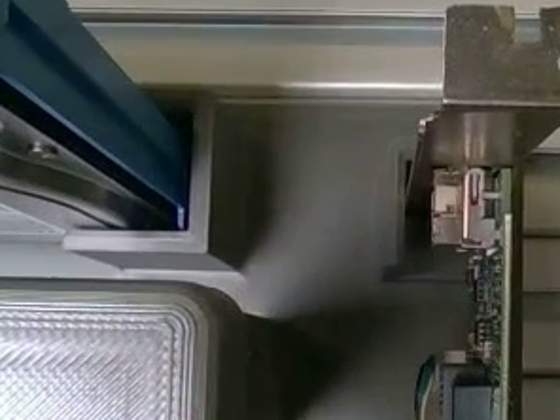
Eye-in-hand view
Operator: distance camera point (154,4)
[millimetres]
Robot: 234
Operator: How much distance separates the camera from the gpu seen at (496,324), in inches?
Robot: 4.9
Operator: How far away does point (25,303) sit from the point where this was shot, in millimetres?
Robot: 68
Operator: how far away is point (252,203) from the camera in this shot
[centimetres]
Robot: 21.3
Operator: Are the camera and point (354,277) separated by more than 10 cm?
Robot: Yep
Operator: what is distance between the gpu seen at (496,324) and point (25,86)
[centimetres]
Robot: 8.1
